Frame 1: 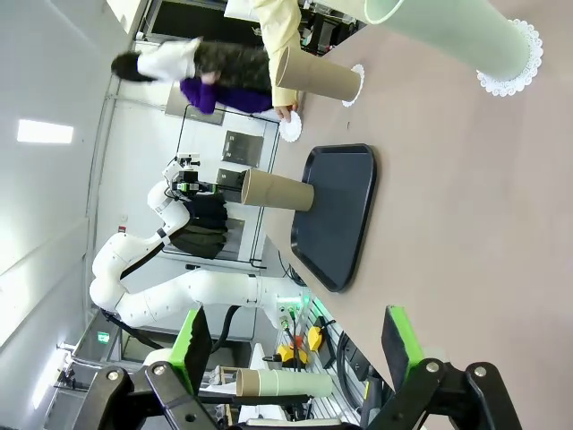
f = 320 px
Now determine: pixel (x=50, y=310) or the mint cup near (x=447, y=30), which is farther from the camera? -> Pixel (x=50, y=310)
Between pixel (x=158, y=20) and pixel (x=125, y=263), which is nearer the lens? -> Pixel (x=125, y=263)
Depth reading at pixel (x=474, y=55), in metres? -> Roughly 0.23 m
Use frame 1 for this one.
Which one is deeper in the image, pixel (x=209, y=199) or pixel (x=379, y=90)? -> Pixel (x=209, y=199)
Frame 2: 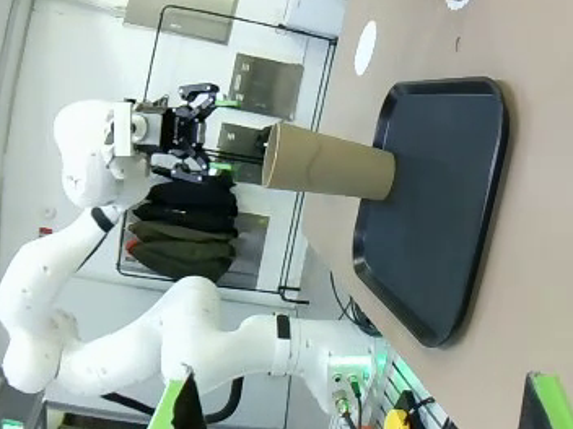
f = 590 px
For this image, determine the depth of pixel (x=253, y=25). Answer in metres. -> Roughly 4.31 m
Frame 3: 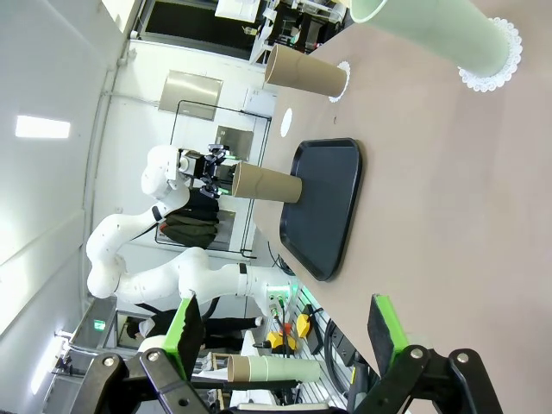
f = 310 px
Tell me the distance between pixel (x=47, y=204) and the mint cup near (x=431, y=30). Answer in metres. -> Roughly 3.52 m
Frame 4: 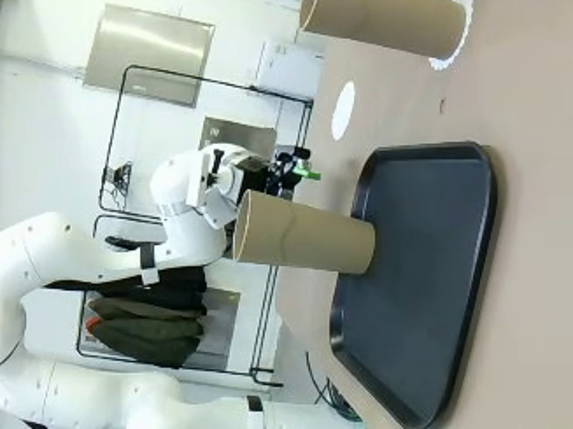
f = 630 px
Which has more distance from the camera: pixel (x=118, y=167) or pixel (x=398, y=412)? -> Pixel (x=118, y=167)
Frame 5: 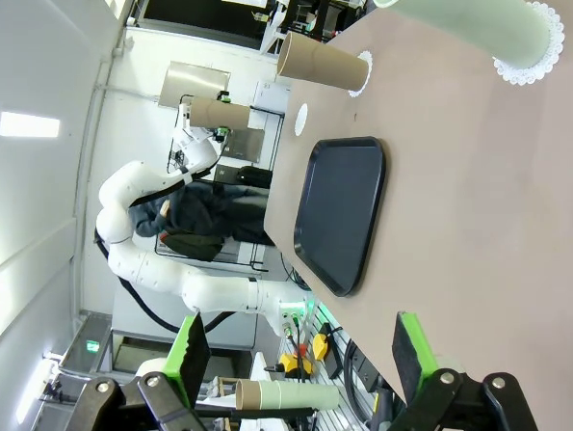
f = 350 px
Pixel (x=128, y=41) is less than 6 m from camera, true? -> Yes
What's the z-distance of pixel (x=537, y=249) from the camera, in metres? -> Roughly 0.24 m
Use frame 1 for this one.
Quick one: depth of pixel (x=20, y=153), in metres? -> Roughly 1.91 m
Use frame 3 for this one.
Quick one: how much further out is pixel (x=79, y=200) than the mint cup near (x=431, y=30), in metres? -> Roughly 3.41 m
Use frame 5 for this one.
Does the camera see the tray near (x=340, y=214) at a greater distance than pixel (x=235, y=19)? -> No
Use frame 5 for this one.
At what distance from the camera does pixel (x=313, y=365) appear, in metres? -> Roughly 0.96 m
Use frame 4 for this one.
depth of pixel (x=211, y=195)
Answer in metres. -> Roughly 0.90 m
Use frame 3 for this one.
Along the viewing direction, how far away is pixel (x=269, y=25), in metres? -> Roughly 2.72 m
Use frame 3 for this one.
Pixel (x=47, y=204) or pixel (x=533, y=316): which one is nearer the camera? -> Pixel (x=533, y=316)
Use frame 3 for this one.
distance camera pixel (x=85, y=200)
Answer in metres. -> Roughly 3.84 m
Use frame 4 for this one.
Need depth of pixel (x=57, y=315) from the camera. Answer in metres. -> Roughly 4.38 m
